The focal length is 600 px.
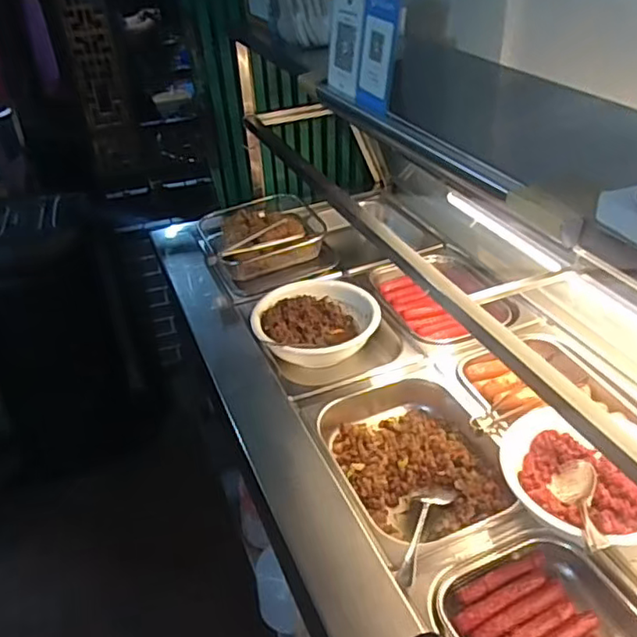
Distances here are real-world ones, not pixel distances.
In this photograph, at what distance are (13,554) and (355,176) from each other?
4.670 feet

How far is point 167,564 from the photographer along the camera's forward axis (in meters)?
1.62

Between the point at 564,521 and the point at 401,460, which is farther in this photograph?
the point at 401,460

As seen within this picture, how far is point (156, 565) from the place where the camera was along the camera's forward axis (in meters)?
1.61

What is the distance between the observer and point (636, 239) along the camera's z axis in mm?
475

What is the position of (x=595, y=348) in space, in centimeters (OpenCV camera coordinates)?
(50.7, 5.5, 110.4)

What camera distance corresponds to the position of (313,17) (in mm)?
1076

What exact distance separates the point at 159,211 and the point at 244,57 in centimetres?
73.2

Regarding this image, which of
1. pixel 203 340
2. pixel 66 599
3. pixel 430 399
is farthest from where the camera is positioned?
pixel 66 599

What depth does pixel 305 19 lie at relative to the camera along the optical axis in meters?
1.07

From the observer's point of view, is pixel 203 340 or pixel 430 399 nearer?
pixel 430 399

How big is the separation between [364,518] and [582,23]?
37.66 inches

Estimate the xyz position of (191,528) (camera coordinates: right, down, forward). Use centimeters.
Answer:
(-35.3, 58.6, 167.8)

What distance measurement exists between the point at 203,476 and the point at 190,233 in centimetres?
71.9

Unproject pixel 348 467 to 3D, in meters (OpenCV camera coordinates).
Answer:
(0.048, 0.240, 0.972)

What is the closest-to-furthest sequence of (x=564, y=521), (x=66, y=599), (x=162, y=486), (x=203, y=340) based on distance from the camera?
(x=564, y=521), (x=203, y=340), (x=66, y=599), (x=162, y=486)

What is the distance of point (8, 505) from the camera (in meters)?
1.66

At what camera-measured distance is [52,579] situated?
1.56 m

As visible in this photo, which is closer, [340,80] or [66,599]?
[340,80]

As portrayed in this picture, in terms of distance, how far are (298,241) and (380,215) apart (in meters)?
0.35

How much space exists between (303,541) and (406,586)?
0.483 feet

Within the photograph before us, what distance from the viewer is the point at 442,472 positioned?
945 millimetres

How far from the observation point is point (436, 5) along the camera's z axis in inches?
55.33
